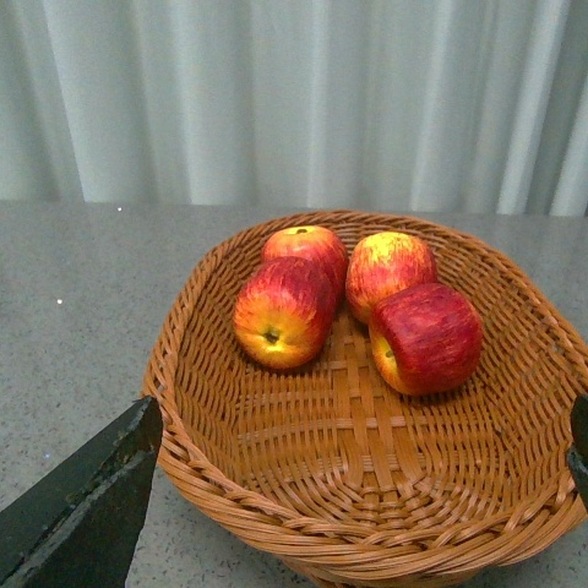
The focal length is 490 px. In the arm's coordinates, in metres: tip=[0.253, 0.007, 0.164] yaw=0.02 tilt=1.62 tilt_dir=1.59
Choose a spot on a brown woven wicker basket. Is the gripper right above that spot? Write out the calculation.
Brown woven wicker basket: pixel (368, 484)
Spot straight below the gripper: below the image
Offset right in the image ≈ 0.023 m
Offset up in the image ≈ 0.104 m
Image right, in the arm's axes = (cos(yaw), sin(yaw)) = (cos(0.02), sin(0.02)) = (1.000, 0.020)
Image up, in the arm's axes = (-sin(yaw), cos(yaw)) = (-0.020, 1.000)
Move = offset right · image right + offset up · image up = 0.023 · (1.000, 0.020) + 0.104 · (-0.020, 1.000) = (0.021, 0.104) m
Target = tip + move = (0.253, 0.007) + (0.021, 0.104) = (0.274, 0.111) m
Distance to move = √(0.021² + 0.104²) = 0.106 m
Lined up (within 0.02 m)? 0.106 ≥ 0.02, so no
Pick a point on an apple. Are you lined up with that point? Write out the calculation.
Apple: pixel (425, 327)
Spot straight below the gripper: below the image
Offset right in the image ≈ 0.058 m
Offset up in the image ≈ 0.164 m
Image right, in the arm's axes = (cos(yaw), sin(yaw)) = (cos(0.02), sin(0.02)) = (1.000, 0.020)
Image up, in the arm's axes = (-sin(yaw), cos(yaw)) = (-0.020, 1.000)
Move = offset right · image right + offset up · image up = 0.058 · (1.000, 0.020) + 0.164 · (-0.020, 1.000) = (0.055, 0.165) m
Target = tip + move = (0.253, 0.007) + (0.055, 0.165) = (0.308, 0.172) m
Distance to move = √(0.055² + 0.165²) = 0.174 m
Lined up (within 0.02 m)? 0.174 ≥ 0.02, so no
